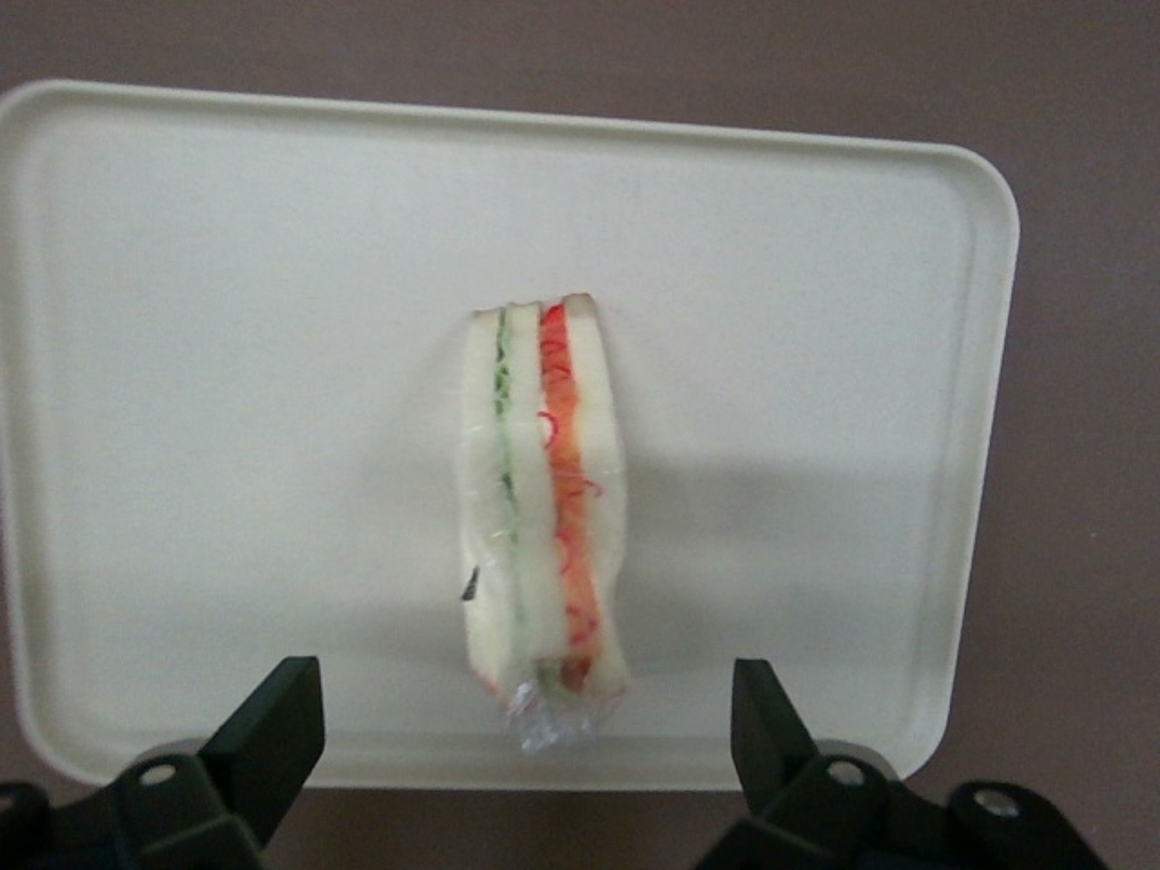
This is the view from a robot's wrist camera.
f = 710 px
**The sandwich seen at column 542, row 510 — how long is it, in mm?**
155

